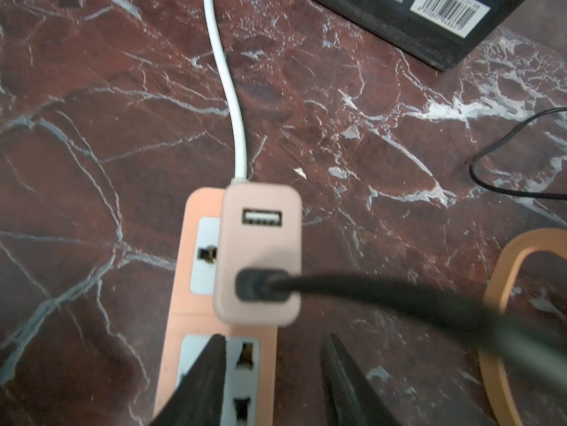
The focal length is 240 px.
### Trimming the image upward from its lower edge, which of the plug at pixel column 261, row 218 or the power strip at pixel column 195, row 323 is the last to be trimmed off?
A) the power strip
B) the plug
B) the plug

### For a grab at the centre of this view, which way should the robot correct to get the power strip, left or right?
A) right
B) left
B) left

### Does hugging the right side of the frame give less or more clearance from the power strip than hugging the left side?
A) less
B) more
B) more

